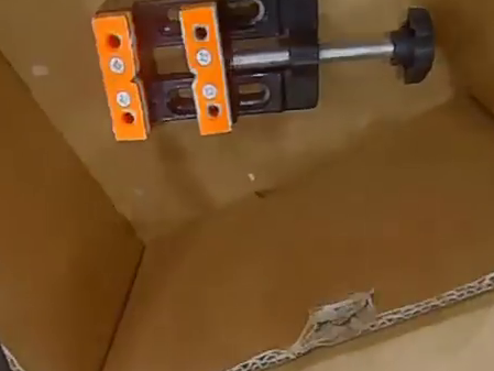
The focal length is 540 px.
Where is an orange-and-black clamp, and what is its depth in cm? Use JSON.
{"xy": [222, 55], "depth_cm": 24.5}
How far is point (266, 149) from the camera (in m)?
0.321
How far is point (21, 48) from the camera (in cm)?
28.8
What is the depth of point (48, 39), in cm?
28.6
